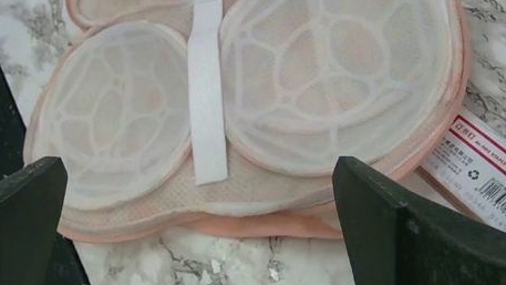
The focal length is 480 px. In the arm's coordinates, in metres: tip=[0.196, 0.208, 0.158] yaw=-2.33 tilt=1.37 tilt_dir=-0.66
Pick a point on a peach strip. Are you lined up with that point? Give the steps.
Peach strip: pixel (300, 224)
Where the gripper would land if lowered straight down: (318, 242)
Gap right in the picture ≈ -0.008 m
Gap up in the picture ≈ 0.009 m
Picture right, in the arm's axes = (cos(yaw), sin(yaw)) = (cos(-2.33), sin(-2.33)) = (-0.688, -0.725)
Picture up, in the arm's axes = (-sin(yaw), cos(yaw)) = (0.725, -0.688)
Move = gap right × picture right + gap up × picture up = -0.008 × (-0.688, -0.725) + 0.009 × (0.725, -0.688) = (0.012, 0.000) m
New position = tip + move = (0.196, 0.208) + (0.012, 0.000) = (0.208, 0.208) m
Length of the move = √(0.012² + 0.000²) = 0.012 m
Lined up (within 0.02 m)? 0.012 < 0.02, so yes
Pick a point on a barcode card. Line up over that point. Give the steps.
Barcode card: pixel (498, 170)
Where the gripper would land if lowered straight down: (318, 242)
Gap right in the picture ≈ 0.094 m
Gap up in the picture ≈ 0.023 m
Picture right, in the arm's axes = (cos(yaw), sin(yaw)) = (cos(-2.33), sin(-2.33)) = (-0.688, -0.725)
Picture up, in the arm's axes = (-sin(yaw), cos(yaw)) = (0.725, -0.688)
Move = gap right × picture right + gap up × picture up = 0.094 × (-0.688, -0.725) + 0.023 × (0.725, -0.688) = (-0.048, -0.084) m
New position = tip + move = (0.196, 0.208) + (-0.048, -0.084) = (0.148, 0.124) m
Length of the move = √((-0.048)² + (-0.084)²) = 0.097 m
Lined up before moving (within 0.02 m)? 0.097 ≥ 0.02, so no
